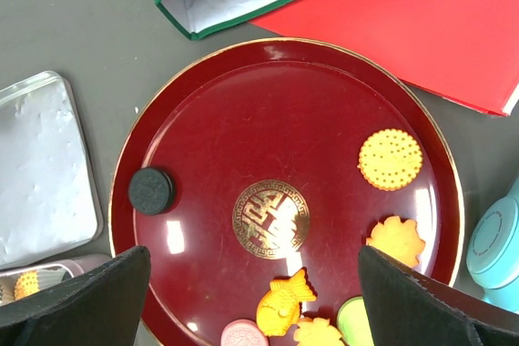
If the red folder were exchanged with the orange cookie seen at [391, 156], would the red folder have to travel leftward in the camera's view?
yes
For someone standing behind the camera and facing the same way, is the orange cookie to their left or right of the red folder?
left
